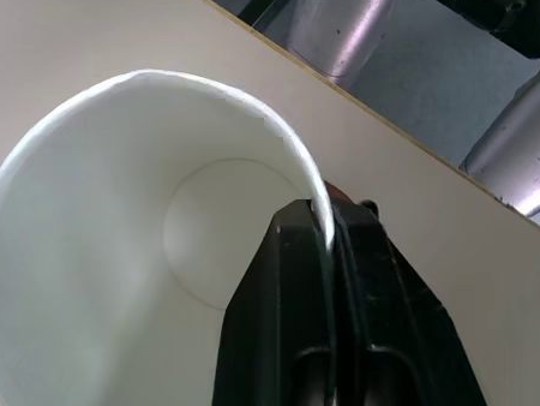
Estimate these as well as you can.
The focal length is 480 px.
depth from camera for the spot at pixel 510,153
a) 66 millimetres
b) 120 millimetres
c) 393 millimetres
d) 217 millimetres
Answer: c
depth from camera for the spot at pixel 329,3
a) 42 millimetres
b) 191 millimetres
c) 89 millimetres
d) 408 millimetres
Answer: d
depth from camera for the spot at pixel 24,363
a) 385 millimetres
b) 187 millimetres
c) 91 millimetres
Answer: c
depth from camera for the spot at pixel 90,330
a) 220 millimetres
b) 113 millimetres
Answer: b
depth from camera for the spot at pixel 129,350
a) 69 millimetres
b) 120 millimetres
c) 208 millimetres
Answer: b
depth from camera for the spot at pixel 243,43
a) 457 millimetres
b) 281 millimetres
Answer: b
